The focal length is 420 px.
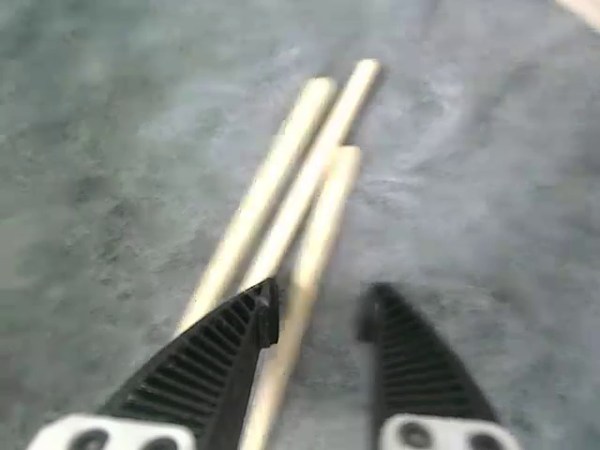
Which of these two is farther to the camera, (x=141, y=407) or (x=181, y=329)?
(x=181, y=329)

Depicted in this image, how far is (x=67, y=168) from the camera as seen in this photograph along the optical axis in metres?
0.138

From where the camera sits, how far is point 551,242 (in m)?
0.123

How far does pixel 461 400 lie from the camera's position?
0.083 meters

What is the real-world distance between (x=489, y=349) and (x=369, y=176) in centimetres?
6.2

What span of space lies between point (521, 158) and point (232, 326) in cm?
9.4

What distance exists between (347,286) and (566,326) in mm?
64

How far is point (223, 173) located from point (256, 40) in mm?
42

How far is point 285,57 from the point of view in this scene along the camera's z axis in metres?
0.130

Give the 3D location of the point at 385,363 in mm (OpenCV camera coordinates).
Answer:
(20, 31, 94)

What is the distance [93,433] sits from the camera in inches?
2.81

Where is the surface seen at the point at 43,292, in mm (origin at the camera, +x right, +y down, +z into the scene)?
(-83, 24, 140)

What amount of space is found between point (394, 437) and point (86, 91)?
0.131 m

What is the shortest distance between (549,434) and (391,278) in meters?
0.064

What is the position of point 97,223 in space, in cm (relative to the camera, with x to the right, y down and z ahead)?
(-6.4, 0.1, 13.8)

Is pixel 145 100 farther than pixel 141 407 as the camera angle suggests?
Yes

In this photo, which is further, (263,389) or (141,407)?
(263,389)

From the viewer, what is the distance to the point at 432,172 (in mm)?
126

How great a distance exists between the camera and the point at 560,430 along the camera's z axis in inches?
4.89

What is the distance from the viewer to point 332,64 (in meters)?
0.128

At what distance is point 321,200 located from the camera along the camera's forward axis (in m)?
0.130
